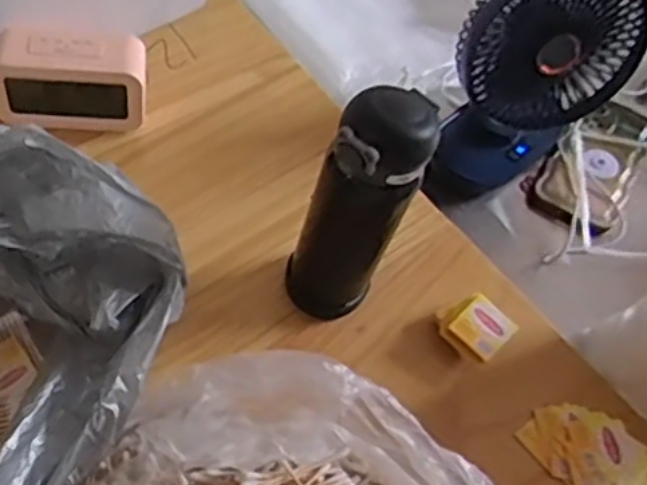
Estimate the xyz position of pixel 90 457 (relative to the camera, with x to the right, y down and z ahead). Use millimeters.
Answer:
(-147, 136, 454)

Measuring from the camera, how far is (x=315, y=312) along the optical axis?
2.082 feet

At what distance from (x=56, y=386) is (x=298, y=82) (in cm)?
42.3

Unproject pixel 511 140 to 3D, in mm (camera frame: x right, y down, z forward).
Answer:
(176, -99, 818)

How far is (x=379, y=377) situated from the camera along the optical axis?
2.061ft

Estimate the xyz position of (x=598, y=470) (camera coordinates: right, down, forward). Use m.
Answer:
(0.199, 0.173, 0.612)

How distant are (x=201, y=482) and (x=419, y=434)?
5.60 inches

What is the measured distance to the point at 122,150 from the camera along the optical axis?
70.6 centimetres

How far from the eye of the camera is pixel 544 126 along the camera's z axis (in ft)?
2.595

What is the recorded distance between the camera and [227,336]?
2.006 ft

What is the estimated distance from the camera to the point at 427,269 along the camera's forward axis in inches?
27.39

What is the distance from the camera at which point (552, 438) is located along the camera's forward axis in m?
0.621

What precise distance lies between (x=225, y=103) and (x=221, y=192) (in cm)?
9.9

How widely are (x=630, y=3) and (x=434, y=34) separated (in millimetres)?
243

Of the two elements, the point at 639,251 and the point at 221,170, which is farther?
the point at 639,251

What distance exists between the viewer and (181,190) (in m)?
0.708

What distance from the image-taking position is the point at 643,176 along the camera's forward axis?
853 mm

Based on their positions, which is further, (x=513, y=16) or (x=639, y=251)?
(x=639, y=251)

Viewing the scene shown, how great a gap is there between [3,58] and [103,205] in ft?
0.790

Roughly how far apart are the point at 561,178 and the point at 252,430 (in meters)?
0.462
